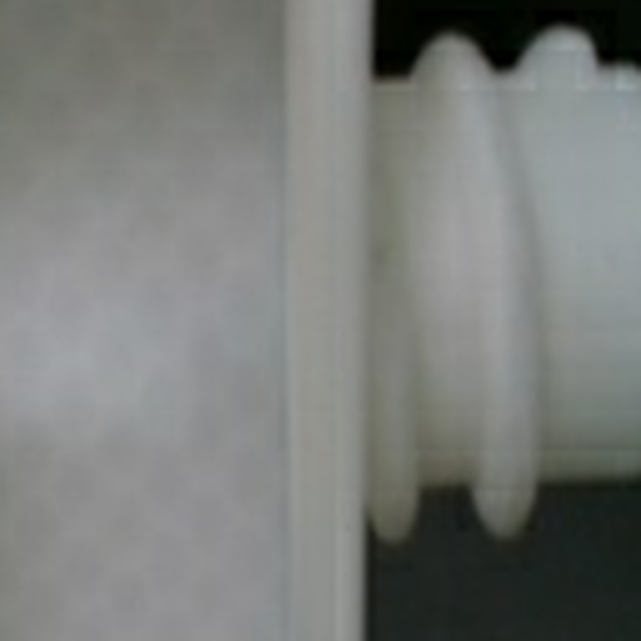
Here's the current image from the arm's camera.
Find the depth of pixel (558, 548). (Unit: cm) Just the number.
10.8
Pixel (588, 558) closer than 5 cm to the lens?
no
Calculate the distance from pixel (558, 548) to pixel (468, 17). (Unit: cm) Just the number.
4.2
